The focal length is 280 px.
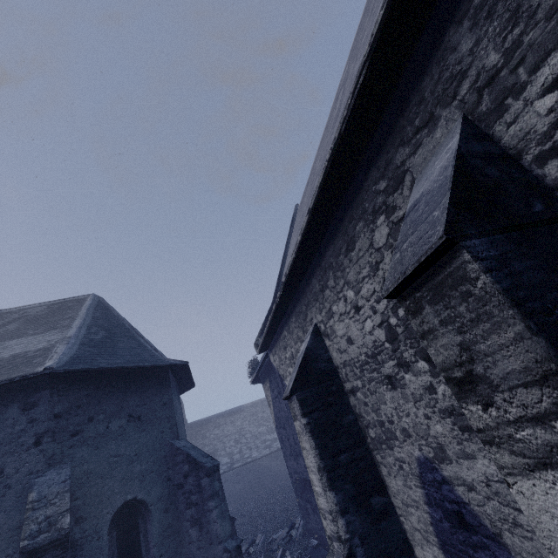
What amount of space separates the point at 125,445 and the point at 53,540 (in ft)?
8.34

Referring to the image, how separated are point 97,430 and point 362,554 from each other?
668 centimetres

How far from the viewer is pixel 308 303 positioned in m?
6.12

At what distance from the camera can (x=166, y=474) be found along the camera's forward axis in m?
7.84

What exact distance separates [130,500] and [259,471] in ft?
86.7

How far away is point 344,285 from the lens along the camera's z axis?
4613 millimetres

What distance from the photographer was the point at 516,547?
2.67 m

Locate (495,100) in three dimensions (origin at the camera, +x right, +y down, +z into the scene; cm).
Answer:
(167, -137, 215)

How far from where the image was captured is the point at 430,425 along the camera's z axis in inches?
134

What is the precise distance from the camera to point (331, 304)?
16.9ft

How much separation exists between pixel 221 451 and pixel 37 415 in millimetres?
29078

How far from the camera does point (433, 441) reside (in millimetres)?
3410

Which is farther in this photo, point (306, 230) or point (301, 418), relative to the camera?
point (301, 418)

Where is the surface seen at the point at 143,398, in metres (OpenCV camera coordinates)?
(-4.13, 3.62, 8.49)

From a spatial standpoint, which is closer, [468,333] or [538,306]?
[538,306]

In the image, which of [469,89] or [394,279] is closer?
[394,279]

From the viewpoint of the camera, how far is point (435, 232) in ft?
5.21

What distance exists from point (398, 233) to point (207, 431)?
37648mm

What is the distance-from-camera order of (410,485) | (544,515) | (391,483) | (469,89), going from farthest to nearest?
(391,483), (410,485), (469,89), (544,515)

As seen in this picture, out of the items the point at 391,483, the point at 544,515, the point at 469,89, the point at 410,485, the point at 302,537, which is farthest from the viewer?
the point at 302,537

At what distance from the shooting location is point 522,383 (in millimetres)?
1329

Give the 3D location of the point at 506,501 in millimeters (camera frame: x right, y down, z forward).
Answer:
(2183, 2133, 2672)

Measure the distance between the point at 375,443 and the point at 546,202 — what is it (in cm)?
429
